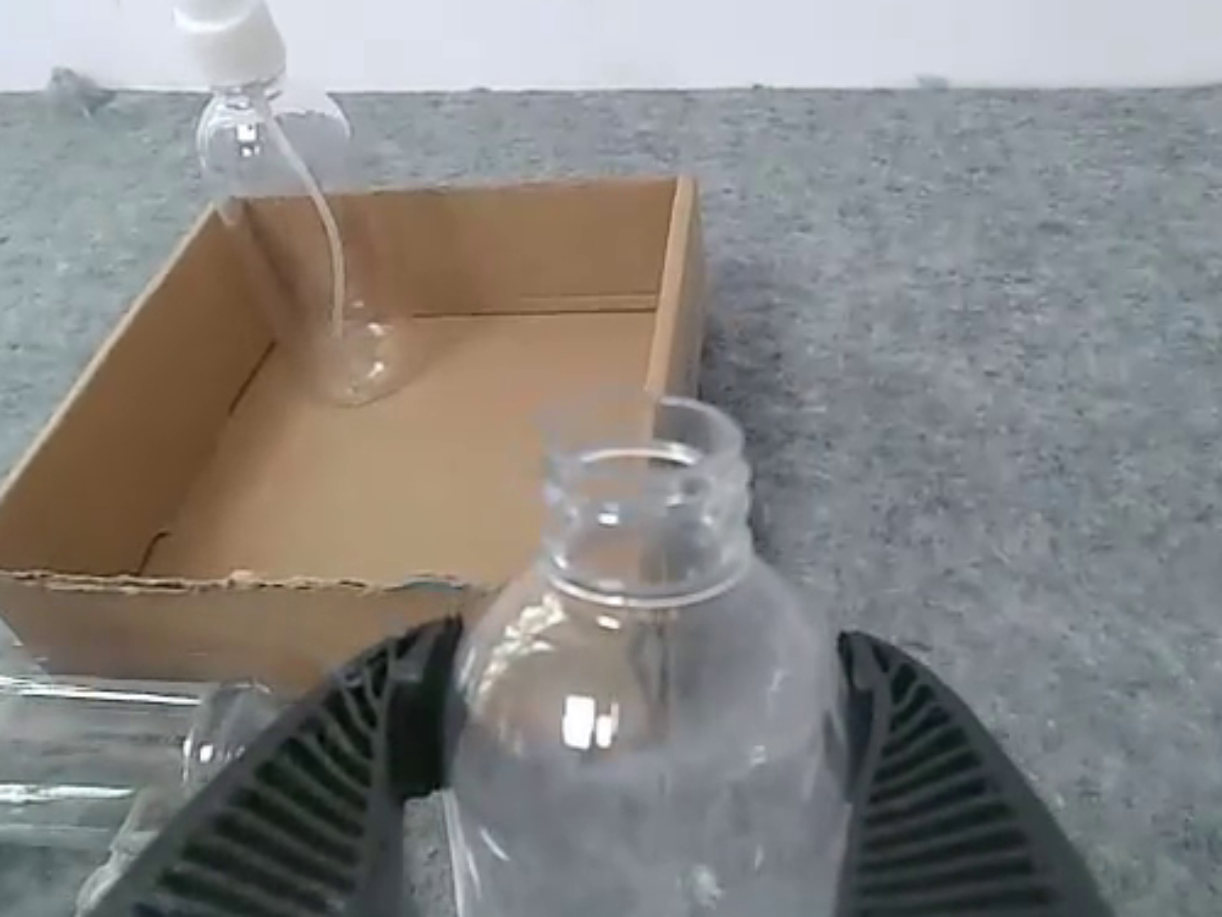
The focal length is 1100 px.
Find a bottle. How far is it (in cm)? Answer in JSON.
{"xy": [651, 742], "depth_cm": 10.8}
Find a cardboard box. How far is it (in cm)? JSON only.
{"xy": [199, 522], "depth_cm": 31.7}
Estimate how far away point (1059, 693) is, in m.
0.242
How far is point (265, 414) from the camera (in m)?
0.347
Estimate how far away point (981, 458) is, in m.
0.294
